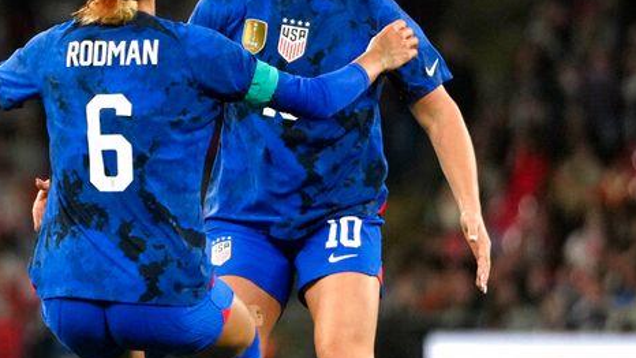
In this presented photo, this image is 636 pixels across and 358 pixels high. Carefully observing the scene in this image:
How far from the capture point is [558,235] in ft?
114

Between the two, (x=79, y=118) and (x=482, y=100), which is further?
(x=482, y=100)

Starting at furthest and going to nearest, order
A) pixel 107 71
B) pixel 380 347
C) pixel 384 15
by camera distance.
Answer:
pixel 380 347 → pixel 384 15 → pixel 107 71

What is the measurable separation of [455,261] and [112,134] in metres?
23.7

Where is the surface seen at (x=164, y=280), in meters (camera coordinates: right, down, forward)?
(-0.44, 0.29, 11.70)

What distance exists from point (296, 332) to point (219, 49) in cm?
2258

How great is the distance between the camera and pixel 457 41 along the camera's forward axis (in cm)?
3917

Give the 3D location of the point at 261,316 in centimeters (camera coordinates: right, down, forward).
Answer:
(-19, 46, 1361)

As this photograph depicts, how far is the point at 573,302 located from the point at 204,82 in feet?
69.7

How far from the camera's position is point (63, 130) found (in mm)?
11818

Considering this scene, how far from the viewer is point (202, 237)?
12007 millimetres

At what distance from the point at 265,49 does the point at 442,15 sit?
1142 inches

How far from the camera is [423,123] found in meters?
13.9

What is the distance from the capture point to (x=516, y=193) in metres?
35.8

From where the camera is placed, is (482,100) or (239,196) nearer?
(239,196)

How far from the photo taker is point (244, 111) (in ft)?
45.4

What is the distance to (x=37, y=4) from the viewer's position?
4226 cm

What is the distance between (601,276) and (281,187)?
65.8 feet

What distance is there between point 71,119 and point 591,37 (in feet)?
83.7

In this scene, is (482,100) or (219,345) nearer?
(219,345)

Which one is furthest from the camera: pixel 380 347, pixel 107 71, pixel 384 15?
pixel 380 347

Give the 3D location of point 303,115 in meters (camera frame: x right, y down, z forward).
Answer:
(-0.04, -0.19, 12.23)

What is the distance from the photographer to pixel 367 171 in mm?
13755
